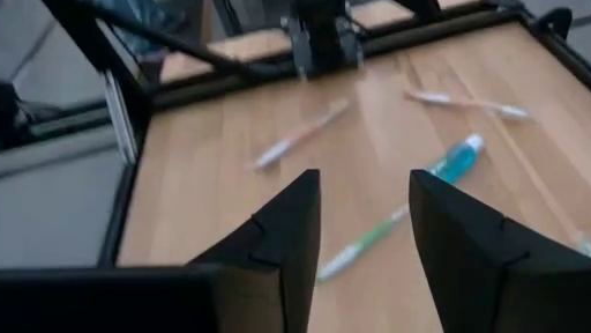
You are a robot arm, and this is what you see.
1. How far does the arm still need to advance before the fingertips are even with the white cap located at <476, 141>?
I'd say 37.1 centimetres.
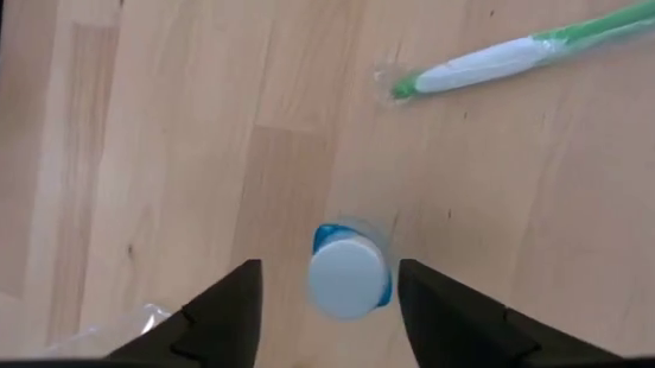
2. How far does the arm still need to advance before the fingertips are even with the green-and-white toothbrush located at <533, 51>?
I'd say 8.3 centimetres.
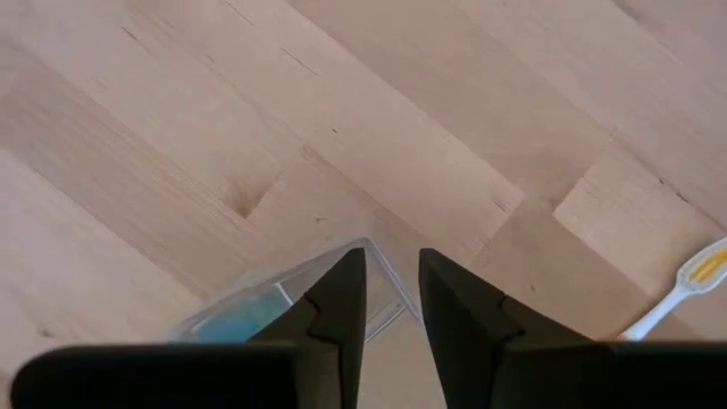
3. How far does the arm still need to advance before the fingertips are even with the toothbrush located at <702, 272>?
I'd say 5.7 centimetres.
